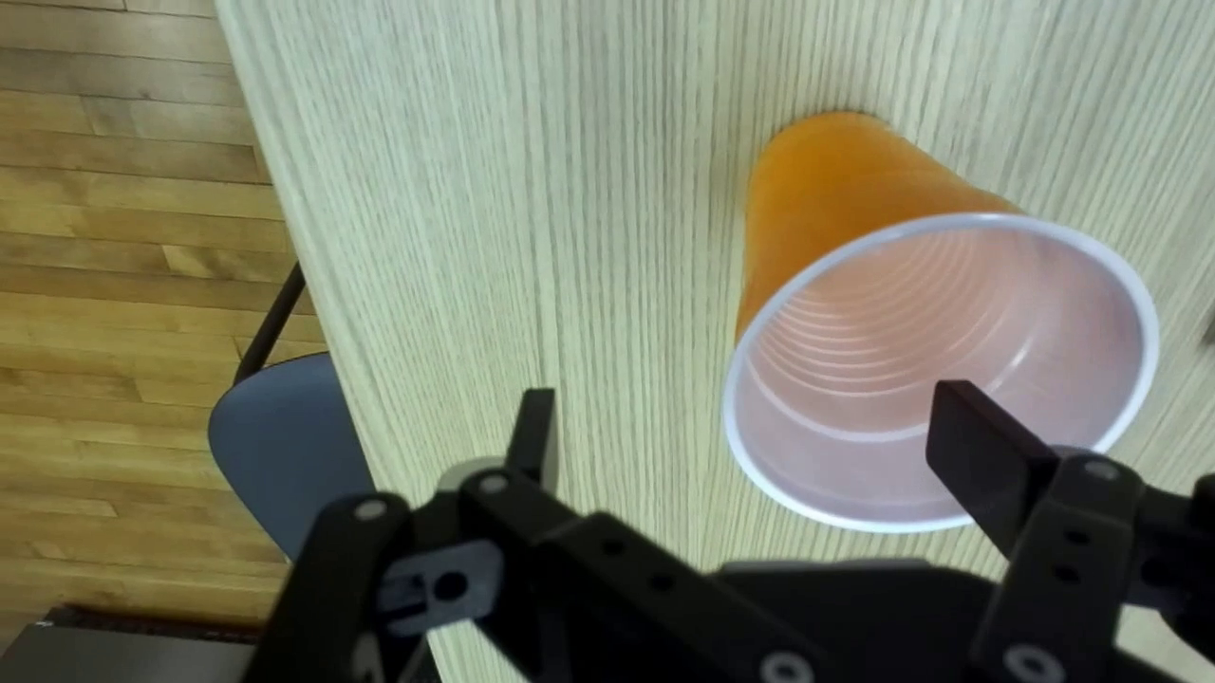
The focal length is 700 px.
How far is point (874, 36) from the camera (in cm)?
22.4
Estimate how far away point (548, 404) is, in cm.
14.7
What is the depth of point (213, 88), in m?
1.000
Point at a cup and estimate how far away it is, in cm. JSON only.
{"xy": [917, 287], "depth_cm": 21.7}
